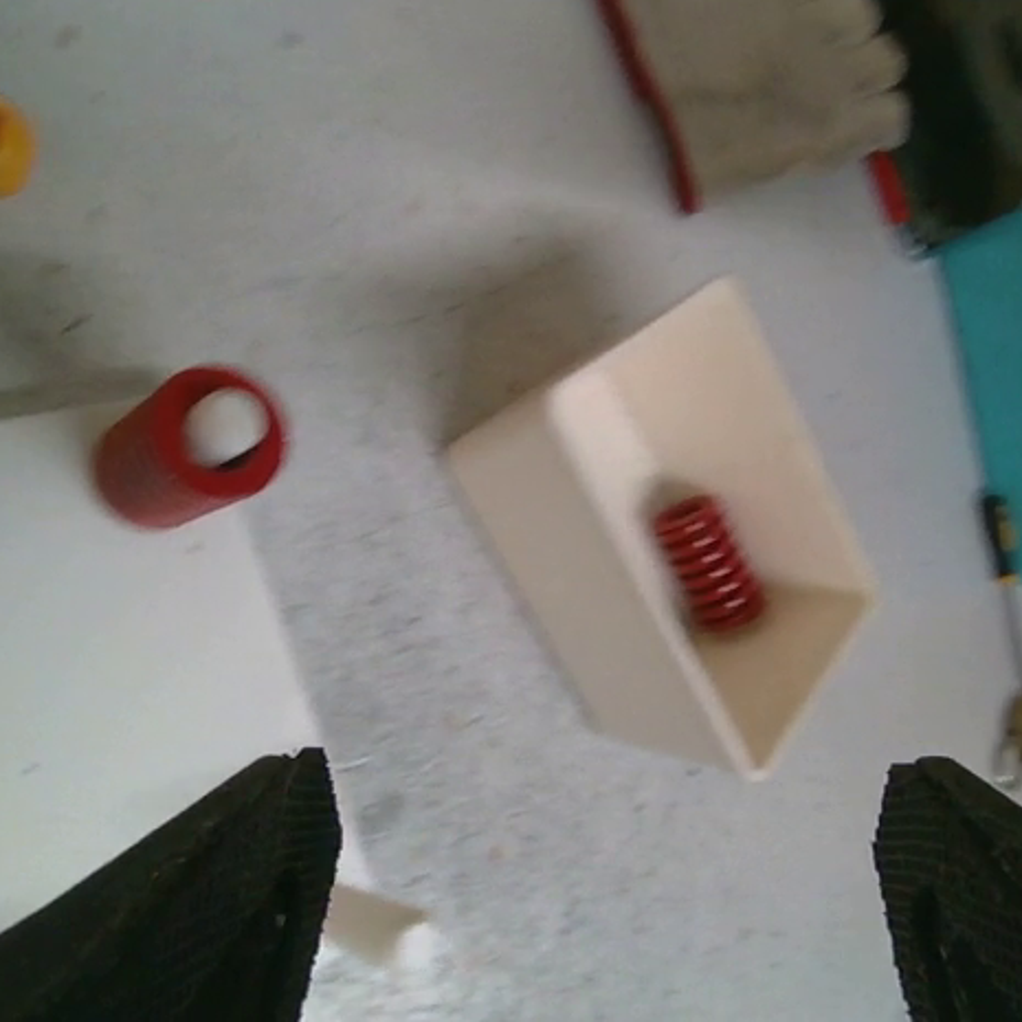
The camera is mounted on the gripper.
If you stretched a string from the white box near x=682, y=407 straight to the short red spring near x=721, y=587, how long would it be?
1: 159 mm
2: 36 mm
3: 76 mm
4: 17 mm
=> 3
